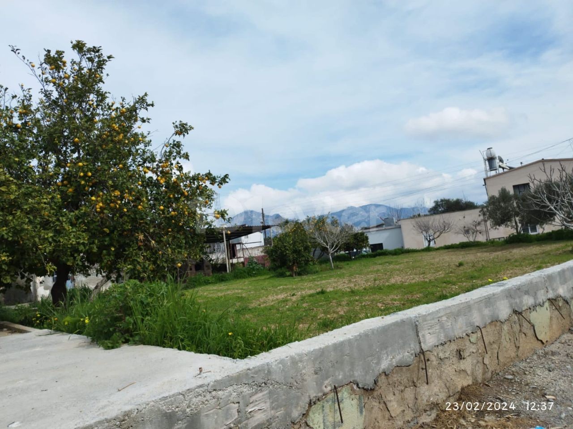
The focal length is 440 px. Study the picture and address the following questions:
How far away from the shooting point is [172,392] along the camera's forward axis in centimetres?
211

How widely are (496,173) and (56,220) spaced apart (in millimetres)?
46891

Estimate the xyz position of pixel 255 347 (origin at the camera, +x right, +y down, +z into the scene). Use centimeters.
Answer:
(-22, 94, 312)

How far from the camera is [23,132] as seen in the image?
20.0ft

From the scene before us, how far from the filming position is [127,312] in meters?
3.85

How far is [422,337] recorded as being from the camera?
3439mm

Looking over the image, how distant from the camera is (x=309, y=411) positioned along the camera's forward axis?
2621mm

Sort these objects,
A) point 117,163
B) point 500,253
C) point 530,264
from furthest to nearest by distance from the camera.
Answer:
point 500,253 > point 530,264 > point 117,163

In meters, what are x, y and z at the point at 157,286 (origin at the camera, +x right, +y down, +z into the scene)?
(-1.18, 0.66, 4.06)

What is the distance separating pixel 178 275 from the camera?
602cm

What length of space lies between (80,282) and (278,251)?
33.7 feet

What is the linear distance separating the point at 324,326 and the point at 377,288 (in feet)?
19.0

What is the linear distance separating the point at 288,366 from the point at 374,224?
2508 inches

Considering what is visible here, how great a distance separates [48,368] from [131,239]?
298cm

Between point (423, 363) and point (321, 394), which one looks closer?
point (321, 394)

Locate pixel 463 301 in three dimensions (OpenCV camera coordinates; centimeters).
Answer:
(154, 75, 385)

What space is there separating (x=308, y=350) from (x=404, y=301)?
6109mm

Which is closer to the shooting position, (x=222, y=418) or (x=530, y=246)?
(x=222, y=418)

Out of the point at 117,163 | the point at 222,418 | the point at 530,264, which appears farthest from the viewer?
the point at 530,264

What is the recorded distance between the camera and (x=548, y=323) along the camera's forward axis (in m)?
4.93

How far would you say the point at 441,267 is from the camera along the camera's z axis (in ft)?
56.6

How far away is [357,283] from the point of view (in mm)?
13828

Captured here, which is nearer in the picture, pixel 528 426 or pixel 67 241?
pixel 528 426
